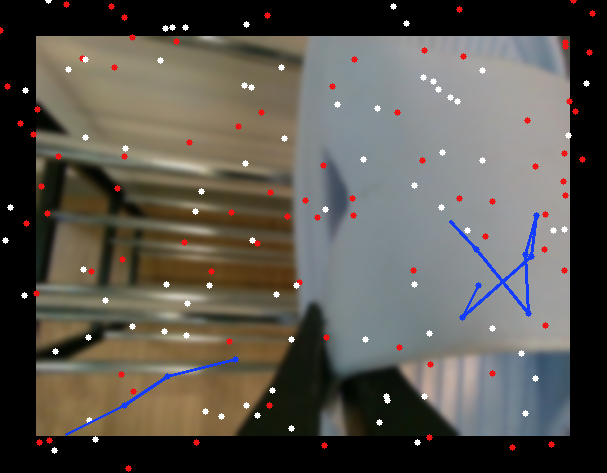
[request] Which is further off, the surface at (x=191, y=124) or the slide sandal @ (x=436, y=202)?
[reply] The surface at (x=191, y=124)
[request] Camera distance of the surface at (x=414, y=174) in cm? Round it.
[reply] 7 cm
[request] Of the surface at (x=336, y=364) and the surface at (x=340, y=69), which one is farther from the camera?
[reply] The surface at (x=340, y=69)
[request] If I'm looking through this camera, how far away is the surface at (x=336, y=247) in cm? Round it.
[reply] 8 cm
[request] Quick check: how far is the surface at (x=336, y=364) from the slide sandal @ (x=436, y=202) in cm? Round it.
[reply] 4 cm
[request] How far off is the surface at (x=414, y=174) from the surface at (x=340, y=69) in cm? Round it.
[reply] 5 cm
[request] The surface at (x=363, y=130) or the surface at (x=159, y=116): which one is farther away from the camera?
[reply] The surface at (x=159, y=116)
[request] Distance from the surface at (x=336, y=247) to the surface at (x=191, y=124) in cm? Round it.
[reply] 30 cm
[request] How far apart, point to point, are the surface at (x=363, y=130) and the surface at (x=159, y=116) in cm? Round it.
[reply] 30 cm
